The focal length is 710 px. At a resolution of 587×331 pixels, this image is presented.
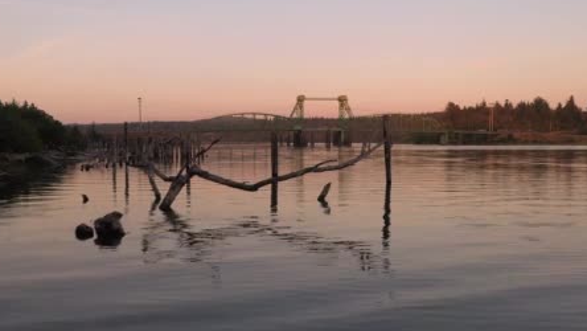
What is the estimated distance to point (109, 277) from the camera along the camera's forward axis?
51.0ft

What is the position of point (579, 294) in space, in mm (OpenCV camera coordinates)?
(5385, 2433, 13613)

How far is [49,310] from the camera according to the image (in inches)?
487

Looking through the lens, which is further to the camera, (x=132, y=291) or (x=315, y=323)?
(x=132, y=291)

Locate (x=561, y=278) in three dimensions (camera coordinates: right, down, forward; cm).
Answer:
(569, 241, 1535)

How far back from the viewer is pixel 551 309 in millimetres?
12473

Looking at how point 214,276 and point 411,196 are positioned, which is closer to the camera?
point 214,276

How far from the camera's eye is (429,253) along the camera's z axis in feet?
61.8

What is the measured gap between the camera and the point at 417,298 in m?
13.3

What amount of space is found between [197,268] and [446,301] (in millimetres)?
6191

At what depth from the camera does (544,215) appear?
28.3 metres

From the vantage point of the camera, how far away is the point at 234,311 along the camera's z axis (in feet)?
40.0

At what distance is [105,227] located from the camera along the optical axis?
70.9ft

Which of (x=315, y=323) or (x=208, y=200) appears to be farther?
(x=208, y=200)

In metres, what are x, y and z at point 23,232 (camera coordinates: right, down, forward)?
(-9.21, 2.27, 23.59)

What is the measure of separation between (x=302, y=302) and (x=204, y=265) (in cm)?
465

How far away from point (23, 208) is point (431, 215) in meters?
18.2

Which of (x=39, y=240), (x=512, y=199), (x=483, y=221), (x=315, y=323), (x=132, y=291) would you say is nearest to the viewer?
(x=315, y=323)

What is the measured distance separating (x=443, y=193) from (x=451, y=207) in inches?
292

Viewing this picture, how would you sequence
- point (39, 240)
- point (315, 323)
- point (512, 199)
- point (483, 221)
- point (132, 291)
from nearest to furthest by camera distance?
point (315, 323), point (132, 291), point (39, 240), point (483, 221), point (512, 199)

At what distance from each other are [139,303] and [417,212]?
1864 cm

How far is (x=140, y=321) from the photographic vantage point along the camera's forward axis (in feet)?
38.0

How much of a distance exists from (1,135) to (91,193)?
90.0ft
